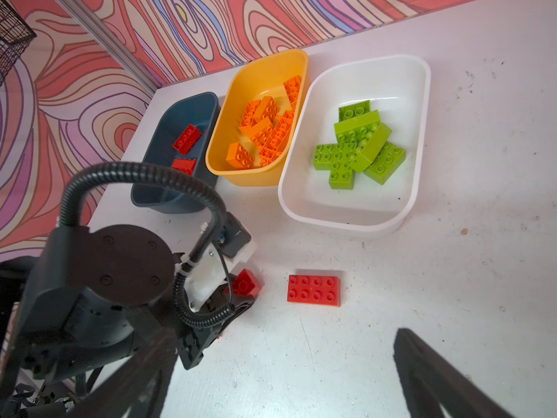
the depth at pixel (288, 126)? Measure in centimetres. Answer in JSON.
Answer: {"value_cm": 41.5}
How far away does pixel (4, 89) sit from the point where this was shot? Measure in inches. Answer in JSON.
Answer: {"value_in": 20.6}
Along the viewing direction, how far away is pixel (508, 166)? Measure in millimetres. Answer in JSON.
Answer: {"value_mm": 267}
